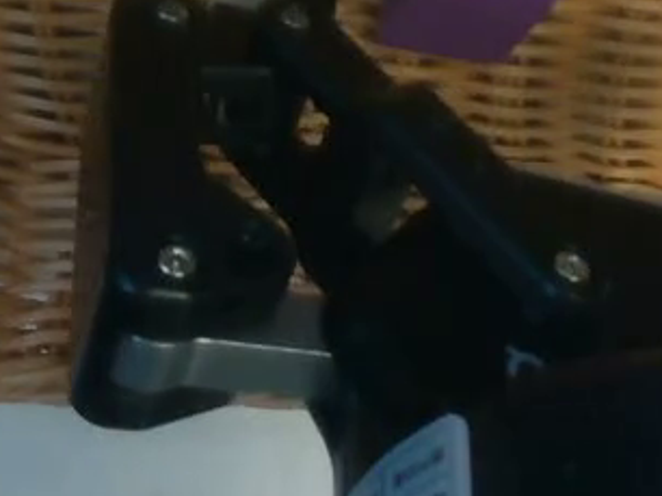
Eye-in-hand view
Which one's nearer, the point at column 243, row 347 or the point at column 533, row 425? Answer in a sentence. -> The closer one is the point at column 533, row 425.
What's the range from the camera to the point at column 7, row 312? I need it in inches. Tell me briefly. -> Looks like 10.7 inches.
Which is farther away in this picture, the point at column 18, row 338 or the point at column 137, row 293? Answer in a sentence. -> The point at column 18, row 338 is the farther one.
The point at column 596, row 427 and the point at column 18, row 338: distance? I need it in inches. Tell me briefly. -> Estimated: 6.9 inches.
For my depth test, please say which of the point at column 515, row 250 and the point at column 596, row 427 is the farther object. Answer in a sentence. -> The point at column 515, row 250 is the more distant one.
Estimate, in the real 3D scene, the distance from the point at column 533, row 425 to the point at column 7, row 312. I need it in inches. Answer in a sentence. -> It's about 6.9 inches.
